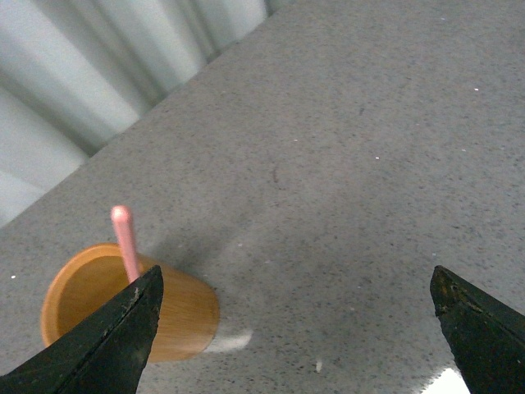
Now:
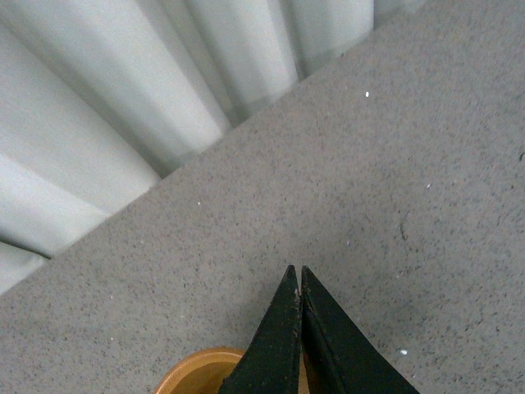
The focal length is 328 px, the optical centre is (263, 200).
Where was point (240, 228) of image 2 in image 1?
[153, 189]
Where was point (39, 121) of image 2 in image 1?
out of view
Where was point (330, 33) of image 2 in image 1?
[228, 25]
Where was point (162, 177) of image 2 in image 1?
[89, 156]
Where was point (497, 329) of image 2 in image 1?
[335, 237]
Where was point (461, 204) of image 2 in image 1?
[317, 151]
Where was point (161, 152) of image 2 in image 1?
[88, 135]
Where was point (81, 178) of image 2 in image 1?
[11, 157]
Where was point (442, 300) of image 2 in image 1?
[299, 222]
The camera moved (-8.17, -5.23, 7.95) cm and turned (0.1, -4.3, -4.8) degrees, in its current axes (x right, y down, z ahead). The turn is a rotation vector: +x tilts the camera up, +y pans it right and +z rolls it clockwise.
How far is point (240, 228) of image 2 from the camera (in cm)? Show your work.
In image 1: (153, 189)
Lens distortion: small
Without the rotation = (153, 189) rotated by (-0.1, 4.3, 4.8) degrees = (181, 182)
Shift in x = 181 - 240 = -59 px
Pixels from centre = 181 - 263 = -82 px
Depth = (focal length * move right - pixels from centre * move ahead) / shift = (328 * (-8.17) - (-82) * 7.95) / (-59) = (-2679.76 - (-651.9)) / (-59) = -2027.86 / (-59) = 34.4 cm
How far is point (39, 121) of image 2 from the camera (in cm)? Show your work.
In image 1: out of view, so can't triangulate
Estimated depth ~ 27.6 cm
